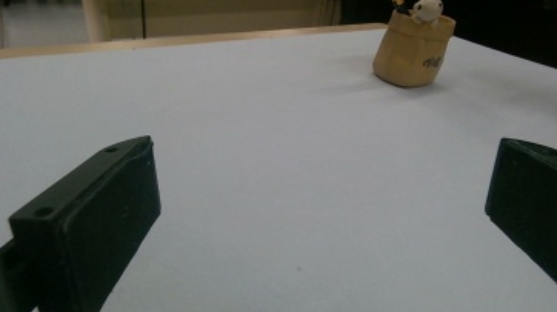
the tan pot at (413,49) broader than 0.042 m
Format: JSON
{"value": true}

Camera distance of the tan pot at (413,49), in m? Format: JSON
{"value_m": 0.38}

